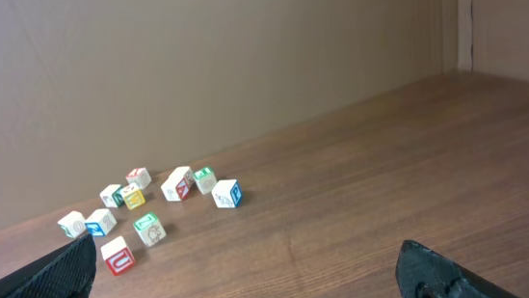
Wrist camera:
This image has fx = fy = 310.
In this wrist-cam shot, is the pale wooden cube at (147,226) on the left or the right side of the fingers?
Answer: left
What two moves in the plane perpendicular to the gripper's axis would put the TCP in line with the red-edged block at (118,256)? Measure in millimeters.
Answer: left: 165 millimeters / down: 227 millimeters
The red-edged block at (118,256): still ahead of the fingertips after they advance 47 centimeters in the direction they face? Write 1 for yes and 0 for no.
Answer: 0
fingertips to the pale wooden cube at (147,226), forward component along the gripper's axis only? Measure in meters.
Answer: 0.268 meters
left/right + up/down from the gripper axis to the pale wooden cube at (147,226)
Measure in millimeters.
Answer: left: 137 millimeters / down: 214 millimeters
